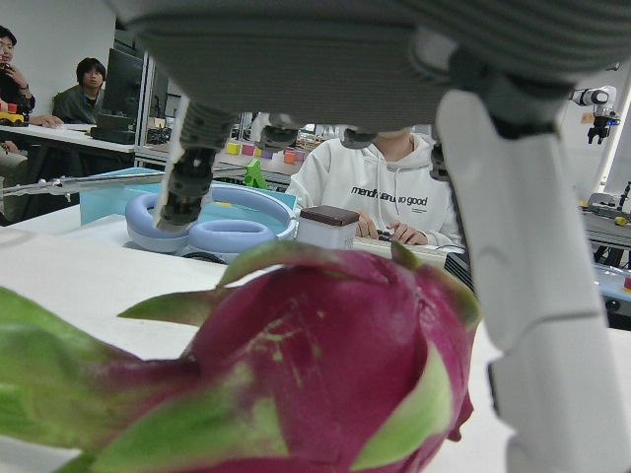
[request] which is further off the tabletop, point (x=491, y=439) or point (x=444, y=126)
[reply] point (x=444, y=126)
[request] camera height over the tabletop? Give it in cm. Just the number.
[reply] 15.3
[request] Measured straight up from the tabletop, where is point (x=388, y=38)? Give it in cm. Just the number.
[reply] 17.0
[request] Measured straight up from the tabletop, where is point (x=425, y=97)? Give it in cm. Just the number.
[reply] 16.3
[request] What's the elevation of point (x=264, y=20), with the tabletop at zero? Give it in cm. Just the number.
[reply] 16.9
